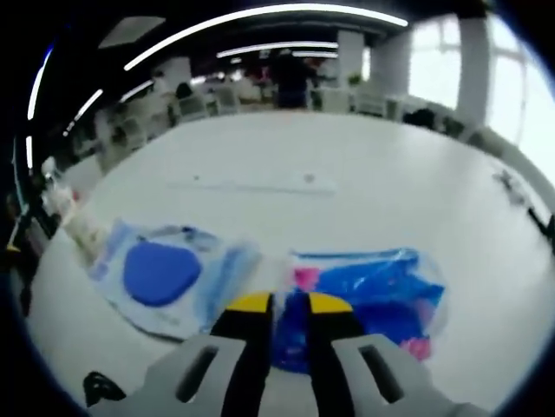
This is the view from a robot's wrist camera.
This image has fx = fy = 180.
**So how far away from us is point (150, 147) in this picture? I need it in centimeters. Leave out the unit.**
55.3

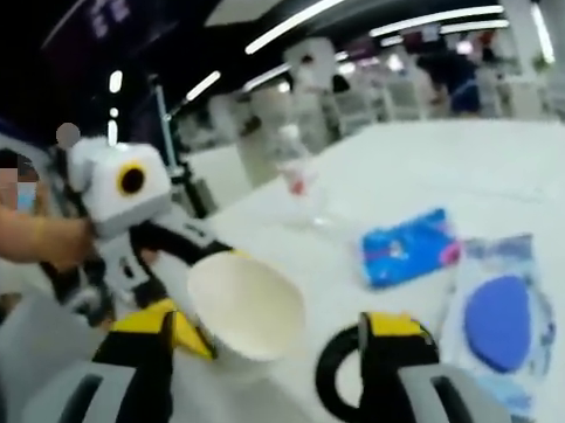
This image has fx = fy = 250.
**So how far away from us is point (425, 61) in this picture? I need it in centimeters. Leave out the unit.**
207.2

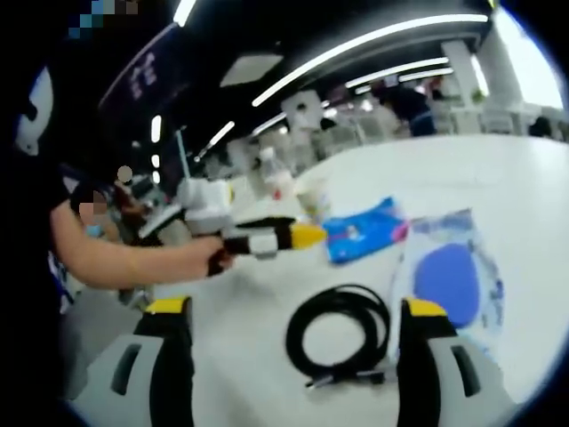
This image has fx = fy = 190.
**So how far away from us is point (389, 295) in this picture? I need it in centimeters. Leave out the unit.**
17.1

